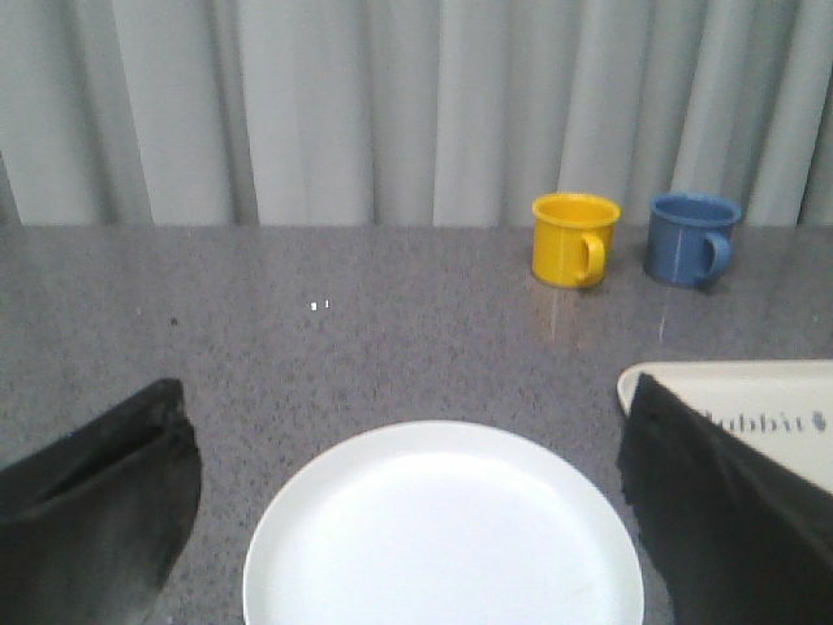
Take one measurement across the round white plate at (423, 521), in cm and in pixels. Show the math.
True span ≈ 18.6 cm
Opposite edges: (259, 523), (621, 523)
Span in the image = 621 - 259 = 362 px
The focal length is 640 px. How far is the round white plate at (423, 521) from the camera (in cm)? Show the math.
Depth = focal length · true span / span in the image = 640 · 18.6 / 362 = 32.9 cm
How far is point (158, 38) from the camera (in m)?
0.626
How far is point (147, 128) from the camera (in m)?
0.665
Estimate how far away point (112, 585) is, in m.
0.076
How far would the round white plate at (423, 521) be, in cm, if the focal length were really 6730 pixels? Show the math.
Depth = focal length · true span / span in the image = 6730 · 18.6 / 362 = 345.8 cm
